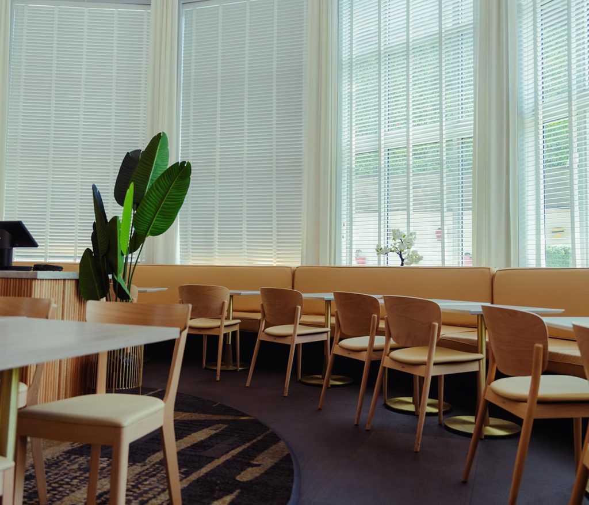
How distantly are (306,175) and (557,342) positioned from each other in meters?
3.34

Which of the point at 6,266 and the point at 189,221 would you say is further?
the point at 189,221

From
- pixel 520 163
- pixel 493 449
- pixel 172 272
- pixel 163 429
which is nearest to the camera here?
pixel 163 429

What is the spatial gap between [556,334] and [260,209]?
11.9 ft

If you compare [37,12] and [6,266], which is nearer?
[6,266]

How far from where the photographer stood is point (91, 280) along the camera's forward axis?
335 cm

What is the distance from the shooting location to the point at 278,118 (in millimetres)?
6188

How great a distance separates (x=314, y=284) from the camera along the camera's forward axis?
5.24 meters

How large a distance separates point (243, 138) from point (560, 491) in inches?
204

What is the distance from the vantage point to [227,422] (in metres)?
3.04

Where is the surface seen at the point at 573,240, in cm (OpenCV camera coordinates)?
(234, -10, 421)

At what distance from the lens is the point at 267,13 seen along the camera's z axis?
20.8ft

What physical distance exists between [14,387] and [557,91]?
4.67 m

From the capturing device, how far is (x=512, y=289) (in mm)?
4031

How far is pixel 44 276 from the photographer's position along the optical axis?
294 cm

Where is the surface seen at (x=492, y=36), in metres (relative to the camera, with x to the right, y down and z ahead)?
(1.86, -2.03, 4.74)

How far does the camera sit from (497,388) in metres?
2.01

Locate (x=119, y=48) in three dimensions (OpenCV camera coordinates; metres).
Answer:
(-2.31, -2.68, 6.63)

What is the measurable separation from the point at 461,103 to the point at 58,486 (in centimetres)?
472

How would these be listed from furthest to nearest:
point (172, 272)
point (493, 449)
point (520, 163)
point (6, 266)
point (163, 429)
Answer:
point (172, 272) > point (520, 163) > point (6, 266) > point (493, 449) > point (163, 429)

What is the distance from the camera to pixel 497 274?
4.20 meters

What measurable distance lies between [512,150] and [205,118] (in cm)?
374

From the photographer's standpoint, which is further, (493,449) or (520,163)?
(520,163)
